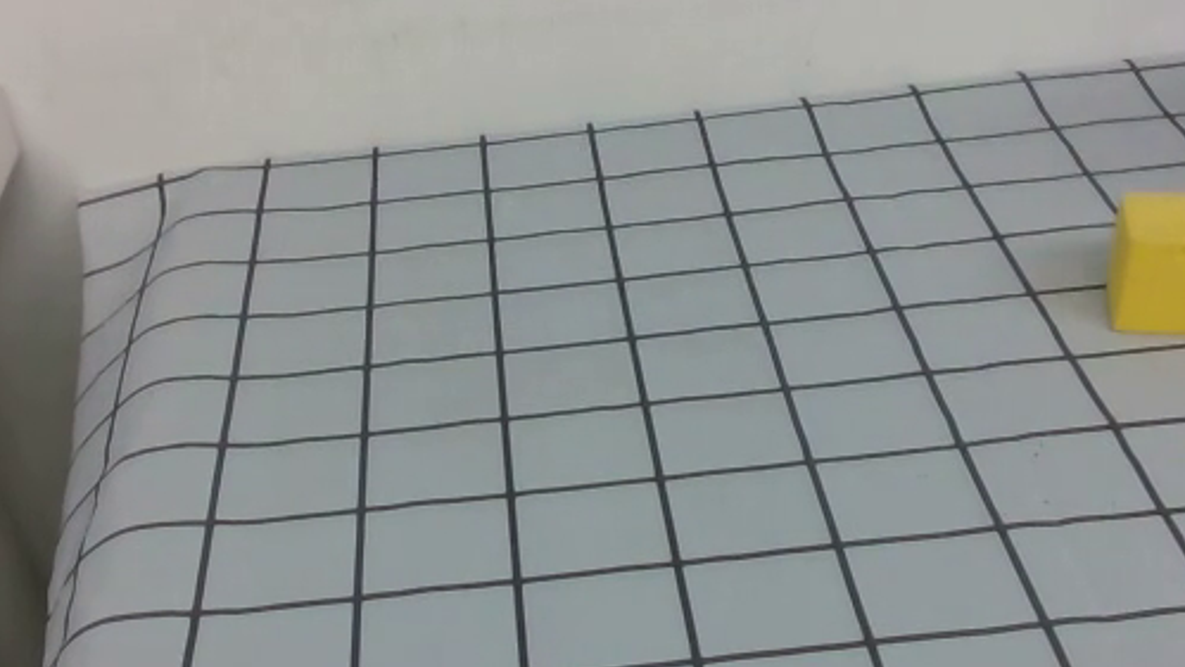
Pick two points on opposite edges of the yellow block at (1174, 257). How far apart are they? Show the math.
Real size ≈ 5.2 cm
Edges: (1172, 333), (1177, 195)
Apparent size = √((1177 - 1172)² + (333 - 195)²) = 138 px
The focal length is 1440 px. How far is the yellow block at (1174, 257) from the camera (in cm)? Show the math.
Distance = focal length × real size / apparent size = 1440 × 5.2 / 138 = 54.3 cm
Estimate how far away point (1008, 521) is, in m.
0.472
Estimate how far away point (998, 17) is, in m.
0.701
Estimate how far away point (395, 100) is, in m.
0.688
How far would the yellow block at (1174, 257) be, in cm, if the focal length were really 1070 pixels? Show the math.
Distance = focal length × real size / apparent size = 1070 × 5.2 / 138 = 40.3 cm
